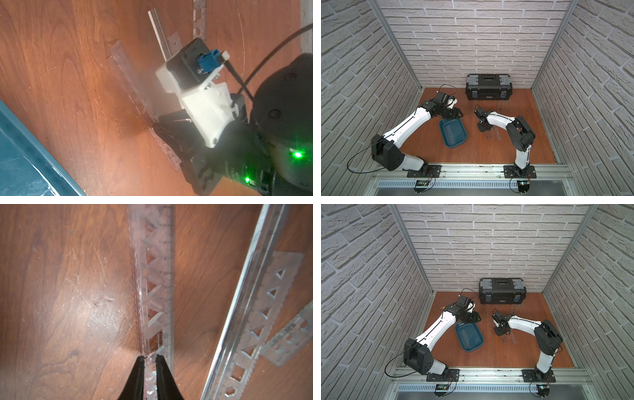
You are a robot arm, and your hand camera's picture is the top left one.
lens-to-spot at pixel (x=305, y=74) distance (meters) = 0.170
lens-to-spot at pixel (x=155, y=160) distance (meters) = 0.338
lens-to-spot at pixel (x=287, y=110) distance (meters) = 0.167
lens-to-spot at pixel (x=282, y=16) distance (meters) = 0.566
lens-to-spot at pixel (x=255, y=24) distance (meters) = 0.500
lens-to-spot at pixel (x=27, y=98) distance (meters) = 0.219
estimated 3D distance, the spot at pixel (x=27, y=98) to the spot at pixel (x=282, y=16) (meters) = 0.564
